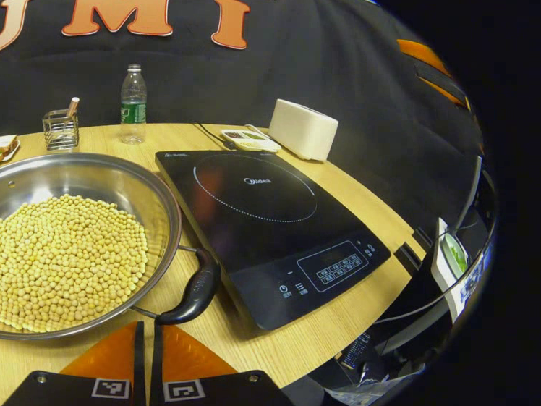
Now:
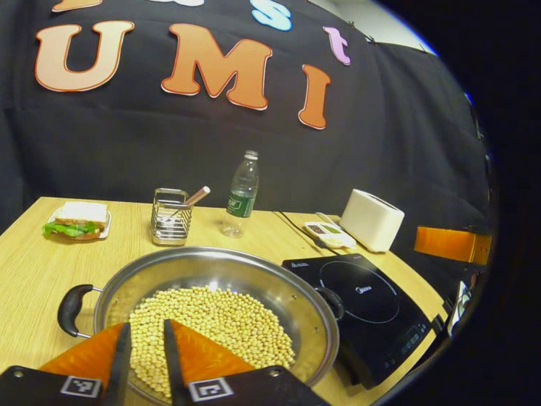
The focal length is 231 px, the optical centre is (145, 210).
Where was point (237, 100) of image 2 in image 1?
[139, 30]
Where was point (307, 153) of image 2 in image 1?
[227, 71]
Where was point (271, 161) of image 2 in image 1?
[187, 78]
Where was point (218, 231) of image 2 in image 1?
[118, 141]
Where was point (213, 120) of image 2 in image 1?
[117, 50]
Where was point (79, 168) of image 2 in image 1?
[2, 116]
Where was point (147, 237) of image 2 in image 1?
[46, 158]
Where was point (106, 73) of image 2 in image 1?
[13, 34]
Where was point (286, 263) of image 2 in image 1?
[158, 155]
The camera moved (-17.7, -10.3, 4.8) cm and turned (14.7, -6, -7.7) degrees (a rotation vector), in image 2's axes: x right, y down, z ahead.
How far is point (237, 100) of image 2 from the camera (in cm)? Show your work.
Same point in image 1: (139, 30)
Lens distortion: too large to triangulate
Depth by eye ~ 64.4 cm
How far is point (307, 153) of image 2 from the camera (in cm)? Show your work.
Same point in image 1: (227, 71)
Lens distortion: too large to triangulate
Depth by eye ~ 69.6 cm
